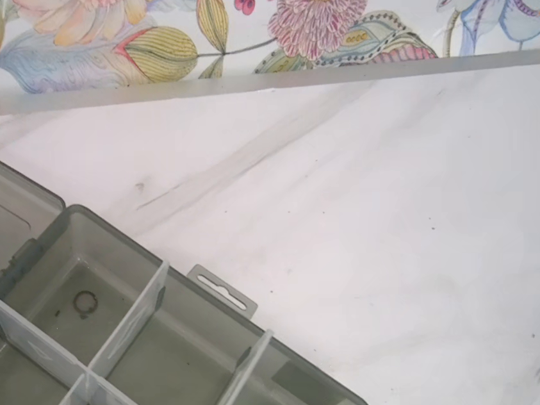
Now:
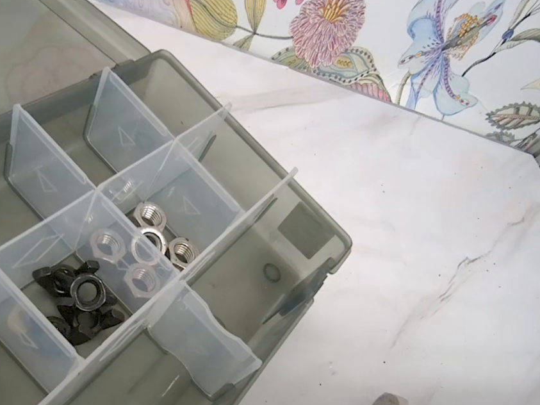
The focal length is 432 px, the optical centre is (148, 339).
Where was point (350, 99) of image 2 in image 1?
[370, 93]
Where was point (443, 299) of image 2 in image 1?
out of view
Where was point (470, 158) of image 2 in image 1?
out of view
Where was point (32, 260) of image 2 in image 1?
out of view
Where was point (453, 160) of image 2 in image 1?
out of view
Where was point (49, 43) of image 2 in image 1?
out of view
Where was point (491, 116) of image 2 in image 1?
out of view
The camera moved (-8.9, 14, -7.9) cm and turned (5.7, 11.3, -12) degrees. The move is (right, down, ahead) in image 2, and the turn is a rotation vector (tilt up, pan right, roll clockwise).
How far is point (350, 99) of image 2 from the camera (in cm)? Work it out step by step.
Same point in image 1: (370, 93)
Lens distortion: small, but non-square pixels can throw off triangulation
Estimated depth ~ 50.9 cm
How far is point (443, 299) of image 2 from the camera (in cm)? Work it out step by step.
Same point in image 1: out of view, so can't triangulate
Estimated depth ~ 41.5 cm
